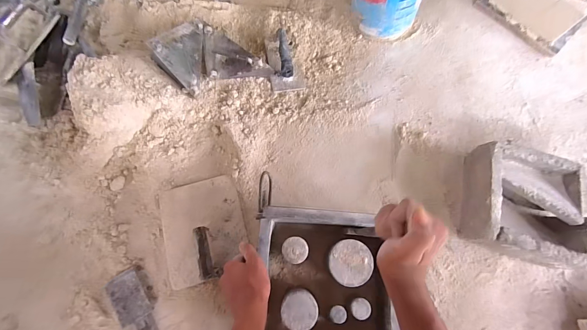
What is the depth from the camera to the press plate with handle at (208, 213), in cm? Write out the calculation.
Edges: (180, 186), (204, 281)
Actual span across the line of sight ≈ 19.9 cm
Apparent span = √((204 − 180)² + (281 − 186)²) = 98 px
Focal length ≈ 280 px
Depth = focal length × actual span ÷ apparent span = 280 × 19.9 ÷ 98 = 56.9 cm
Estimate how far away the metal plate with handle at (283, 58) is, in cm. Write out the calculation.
Edges: (280, 27), (293, 90)
Actual span across the line of sight ≈ 16.1 cm
Apparent span = √((293 − 280)² + (90 − 27)²) = 64 px
Depth = focal length × actual span ÷ apparent span = 280 × 16.1 ÷ 64 = 70.4 cm
